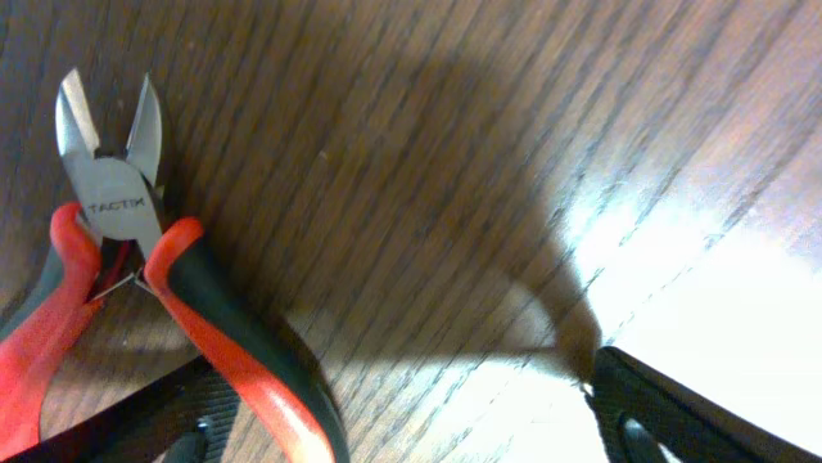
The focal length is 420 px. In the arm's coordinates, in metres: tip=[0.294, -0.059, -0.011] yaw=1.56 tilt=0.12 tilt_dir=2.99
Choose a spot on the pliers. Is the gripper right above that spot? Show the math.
Pliers: pixel (118, 181)
Going straight down, the gripper lands at: (406, 374)
Gap right in the image ≈ -0.054 m
Gap up in the image ≈ 0.046 m
Image right, in the arm's axes = (cos(yaw), sin(yaw)) = (cos(1.56), sin(1.56)) = (0.011, 1.000)
Image up, in the arm's axes = (-sin(yaw), cos(yaw)) = (-1.000, 0.011)
Move = gap right · image right + gap up · image up = -0.054 · (0.011, 1.000) + 0.046 · (-1.000, 0.011) = (-0.047, -0.053) m
Target = tip + move = (0.294, -0.059) + (-0.047, -0.053) = (0.247, -0.112) m
Length of the move = √((-0.047)² + (-0.053)²) = 0.071 m
Lined up (within 0.02 m)? 0.071 ≥ 0.02, so no
